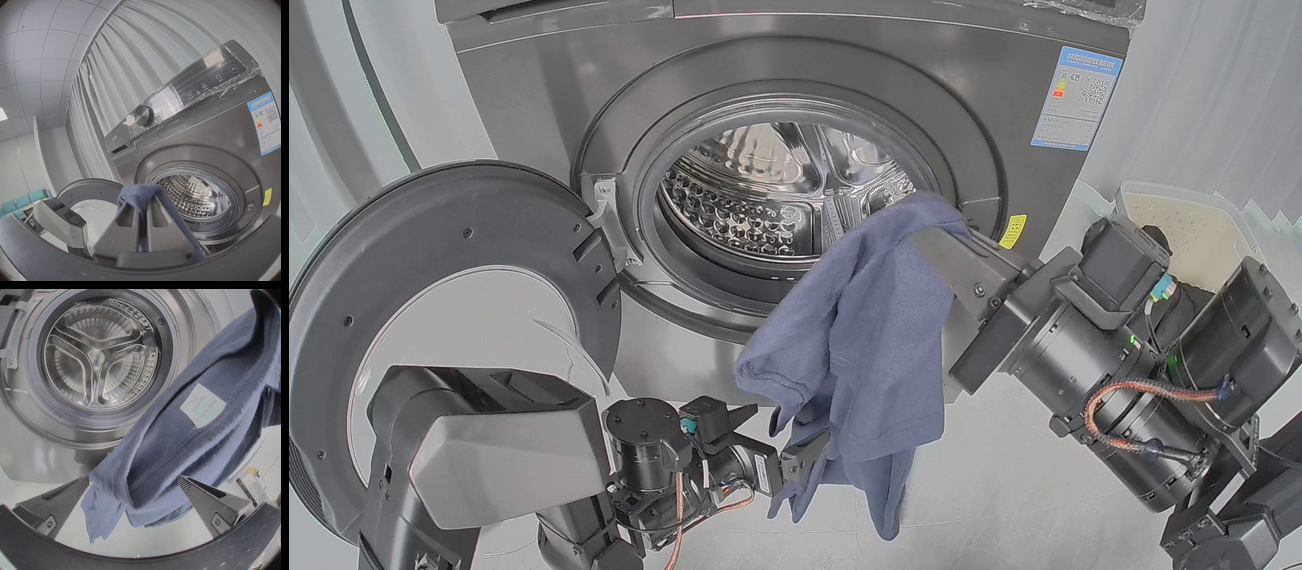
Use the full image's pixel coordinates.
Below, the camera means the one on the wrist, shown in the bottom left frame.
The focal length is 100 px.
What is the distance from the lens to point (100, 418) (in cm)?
23.8

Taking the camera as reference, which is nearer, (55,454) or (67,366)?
(55,454)

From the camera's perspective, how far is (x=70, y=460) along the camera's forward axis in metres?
0.233

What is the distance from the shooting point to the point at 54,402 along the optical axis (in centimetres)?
13.9

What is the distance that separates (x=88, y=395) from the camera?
423 mm

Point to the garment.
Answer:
[212,379]

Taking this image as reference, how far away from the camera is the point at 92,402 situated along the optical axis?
17.91 inches

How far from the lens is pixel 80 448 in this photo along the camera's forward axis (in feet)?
0.739

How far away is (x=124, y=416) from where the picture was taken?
0.854 ft

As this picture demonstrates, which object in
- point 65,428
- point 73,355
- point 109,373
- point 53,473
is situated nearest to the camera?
point 65,428

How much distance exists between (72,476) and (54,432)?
21.8 centimetres

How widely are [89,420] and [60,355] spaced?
35.2 cm

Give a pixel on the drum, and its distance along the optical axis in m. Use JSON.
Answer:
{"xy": [98, 357], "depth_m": 0.327}

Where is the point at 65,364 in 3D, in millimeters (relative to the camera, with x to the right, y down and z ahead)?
(-310, -277, 281)

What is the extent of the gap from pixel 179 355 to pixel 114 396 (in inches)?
14.98

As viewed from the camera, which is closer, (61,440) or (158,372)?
(61,440)

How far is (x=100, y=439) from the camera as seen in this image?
0.821 feet

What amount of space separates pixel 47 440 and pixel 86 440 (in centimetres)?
9.7

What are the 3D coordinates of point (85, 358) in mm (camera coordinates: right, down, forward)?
(-224, -302, 306)
